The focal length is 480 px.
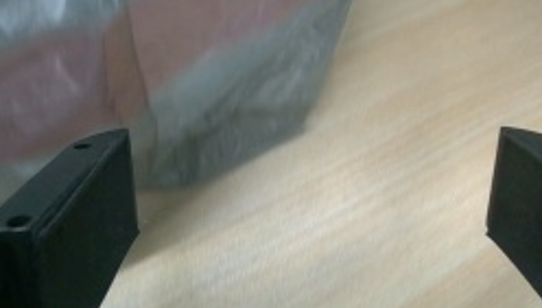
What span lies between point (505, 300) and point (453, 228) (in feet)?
0.076

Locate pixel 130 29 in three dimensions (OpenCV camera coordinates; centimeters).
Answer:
(-2.9, -2.6, 9.8)

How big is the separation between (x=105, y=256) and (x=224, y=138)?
0.063 metres

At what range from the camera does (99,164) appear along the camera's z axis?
0.264ft

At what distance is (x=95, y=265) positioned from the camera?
0.263 feet

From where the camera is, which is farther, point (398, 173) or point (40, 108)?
point (398, 173)

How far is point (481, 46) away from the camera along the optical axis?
0.590 ft

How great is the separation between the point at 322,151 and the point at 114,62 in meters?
0.078

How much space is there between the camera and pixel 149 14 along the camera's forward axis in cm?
10.1

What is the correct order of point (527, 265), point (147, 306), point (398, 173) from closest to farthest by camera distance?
point (527, 265), point (147, 306), point (398, 173)

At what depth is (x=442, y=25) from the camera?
0.607ft

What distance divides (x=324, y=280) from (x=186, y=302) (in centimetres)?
3.8

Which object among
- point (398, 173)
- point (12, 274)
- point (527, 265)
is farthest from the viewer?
point (398, 173)

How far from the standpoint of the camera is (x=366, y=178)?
0.492 ft

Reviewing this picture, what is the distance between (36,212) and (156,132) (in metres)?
0.050

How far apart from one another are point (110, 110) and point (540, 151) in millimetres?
83

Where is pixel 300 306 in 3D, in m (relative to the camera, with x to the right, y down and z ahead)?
(0.008, 0.041, 0.130)

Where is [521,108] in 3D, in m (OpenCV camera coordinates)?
(0.089, -0.016, 0.166)

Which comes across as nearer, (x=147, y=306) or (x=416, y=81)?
(x=147, y=306)

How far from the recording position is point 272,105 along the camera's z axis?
14.2 cm

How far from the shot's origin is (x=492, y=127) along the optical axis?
16.1 cm

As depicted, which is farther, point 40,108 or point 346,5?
point 346,5

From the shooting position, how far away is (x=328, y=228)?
14.1 centimetres
